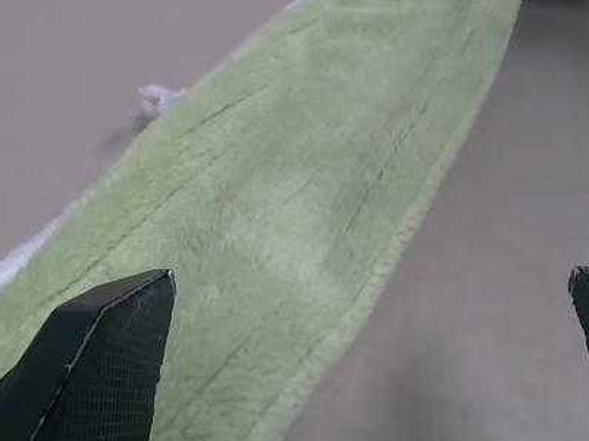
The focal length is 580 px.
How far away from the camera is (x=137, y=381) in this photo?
86 mm

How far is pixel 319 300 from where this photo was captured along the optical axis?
15.2cm

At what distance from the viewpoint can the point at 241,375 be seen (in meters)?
0.137

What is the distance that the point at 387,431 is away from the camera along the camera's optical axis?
0.460 feet

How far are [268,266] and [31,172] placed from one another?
0.124m

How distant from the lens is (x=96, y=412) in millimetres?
71

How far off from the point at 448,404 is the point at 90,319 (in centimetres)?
10.2

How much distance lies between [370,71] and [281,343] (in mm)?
133

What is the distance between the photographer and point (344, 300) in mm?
154

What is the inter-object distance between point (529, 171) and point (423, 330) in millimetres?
83

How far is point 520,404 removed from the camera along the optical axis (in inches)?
5.66

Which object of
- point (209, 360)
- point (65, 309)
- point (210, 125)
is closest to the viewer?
point (65, 309)

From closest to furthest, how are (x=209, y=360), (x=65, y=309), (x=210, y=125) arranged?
(x=65, y=309)
(x=209, y=360)
(x=210, y=125)

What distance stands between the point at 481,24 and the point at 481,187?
94 millimetres

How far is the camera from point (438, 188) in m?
0.198

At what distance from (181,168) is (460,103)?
0.113m

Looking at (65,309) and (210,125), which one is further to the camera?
(210,125)

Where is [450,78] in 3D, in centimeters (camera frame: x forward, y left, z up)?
(23.2, -6.3, 5.7)

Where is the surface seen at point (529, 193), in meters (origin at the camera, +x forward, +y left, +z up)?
(0.198, -0.082, 0.009)

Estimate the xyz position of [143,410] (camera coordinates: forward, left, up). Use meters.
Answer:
(0.088, 0.023, -0.029)

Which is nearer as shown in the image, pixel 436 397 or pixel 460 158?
pixel 436 397

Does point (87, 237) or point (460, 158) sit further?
point (460, 158)

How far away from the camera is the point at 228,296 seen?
14.7 cm
